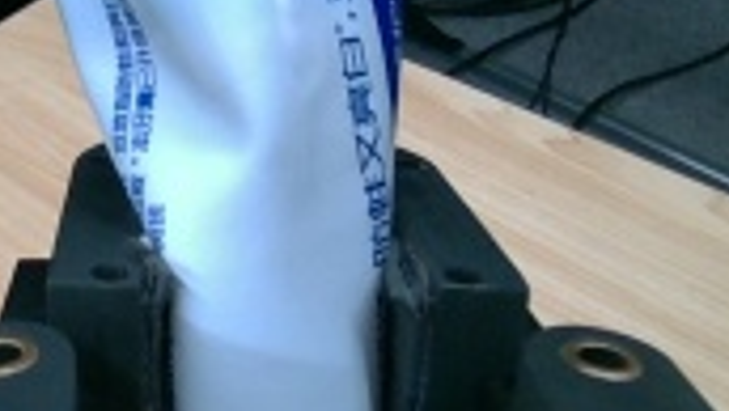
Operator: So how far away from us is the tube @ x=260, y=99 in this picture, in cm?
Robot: 7.8 cm
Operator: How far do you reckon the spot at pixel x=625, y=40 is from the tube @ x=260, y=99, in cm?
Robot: 157.3 cm
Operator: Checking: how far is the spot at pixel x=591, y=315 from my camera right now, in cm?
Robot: 39.5 cm
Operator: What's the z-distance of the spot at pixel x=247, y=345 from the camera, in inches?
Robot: 3.2 in
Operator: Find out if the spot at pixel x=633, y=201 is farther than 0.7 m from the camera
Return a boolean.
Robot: False
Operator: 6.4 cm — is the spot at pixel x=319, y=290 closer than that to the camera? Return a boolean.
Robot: False
